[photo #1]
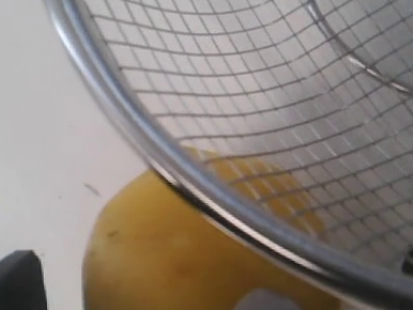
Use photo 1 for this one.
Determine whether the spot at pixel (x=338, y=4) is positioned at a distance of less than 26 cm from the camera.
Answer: Yes.
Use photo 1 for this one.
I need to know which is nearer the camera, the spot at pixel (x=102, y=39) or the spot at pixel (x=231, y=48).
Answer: spot at pixel (x=102, y=39)
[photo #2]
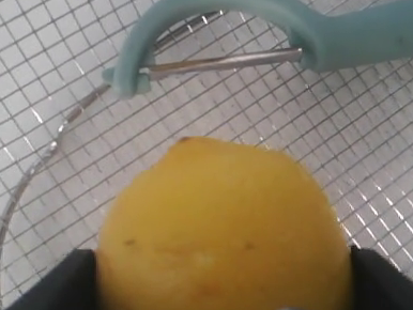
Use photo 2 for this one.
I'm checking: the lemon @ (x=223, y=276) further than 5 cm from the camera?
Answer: Yes.
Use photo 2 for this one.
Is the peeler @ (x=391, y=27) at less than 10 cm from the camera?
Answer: No.
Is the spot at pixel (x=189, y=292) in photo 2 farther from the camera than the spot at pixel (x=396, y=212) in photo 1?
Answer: No.
